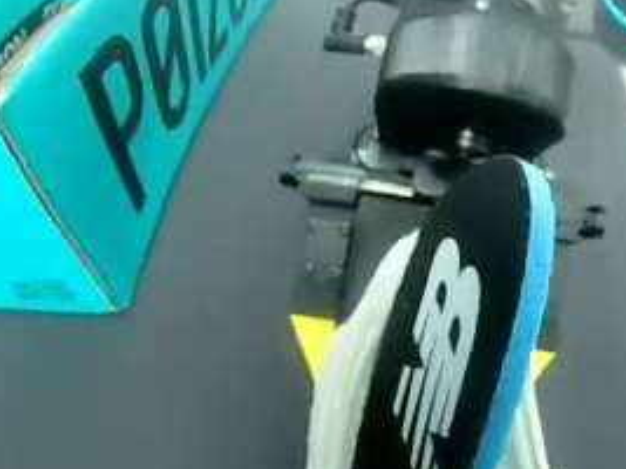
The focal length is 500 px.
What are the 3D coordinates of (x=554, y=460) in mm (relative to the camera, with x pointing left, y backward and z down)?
(-124, -215, 116)

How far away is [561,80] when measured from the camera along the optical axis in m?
0.14

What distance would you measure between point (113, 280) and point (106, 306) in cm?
1.9

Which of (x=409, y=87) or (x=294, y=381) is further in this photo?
(x=294, y=381)

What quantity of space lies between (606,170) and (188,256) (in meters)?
0.31

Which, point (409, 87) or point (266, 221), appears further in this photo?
point (266, 221)

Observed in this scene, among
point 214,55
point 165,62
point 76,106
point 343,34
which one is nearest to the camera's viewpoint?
point 76,106

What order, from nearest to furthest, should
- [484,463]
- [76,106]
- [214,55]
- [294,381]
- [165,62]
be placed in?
[484,463] → [76,106] → [294,381] → [165,62] → [214,55]

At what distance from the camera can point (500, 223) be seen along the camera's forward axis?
0.10 meters

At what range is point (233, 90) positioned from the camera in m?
0.39

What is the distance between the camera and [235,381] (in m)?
0.25

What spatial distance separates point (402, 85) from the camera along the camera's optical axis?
5.97 inches

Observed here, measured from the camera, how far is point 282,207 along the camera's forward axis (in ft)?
1.04

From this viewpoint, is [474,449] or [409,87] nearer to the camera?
[474,449]

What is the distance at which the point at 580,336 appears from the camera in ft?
0.85

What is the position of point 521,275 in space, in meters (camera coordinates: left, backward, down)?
(-0.036, -0.081, 0.006)

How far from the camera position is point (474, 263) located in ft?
0.33

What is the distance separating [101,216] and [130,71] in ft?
0.25

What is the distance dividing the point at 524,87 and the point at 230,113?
0.27 m

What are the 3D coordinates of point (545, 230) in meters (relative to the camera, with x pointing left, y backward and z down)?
(-0.042, -0.083, -0.002)

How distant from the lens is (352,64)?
1.346ft

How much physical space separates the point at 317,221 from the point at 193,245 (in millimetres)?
110

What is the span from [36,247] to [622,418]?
33.0cm
